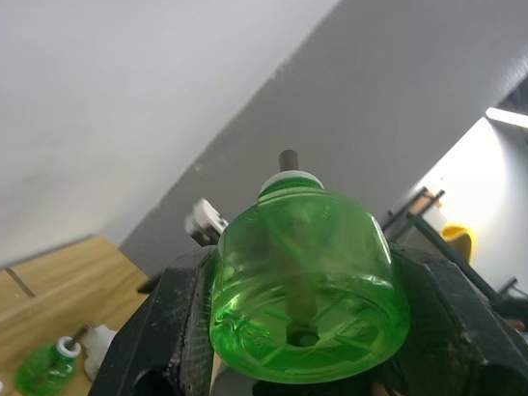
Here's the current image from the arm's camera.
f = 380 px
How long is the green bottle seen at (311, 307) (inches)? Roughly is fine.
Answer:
2 in
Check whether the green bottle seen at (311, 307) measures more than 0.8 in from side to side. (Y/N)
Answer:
Y
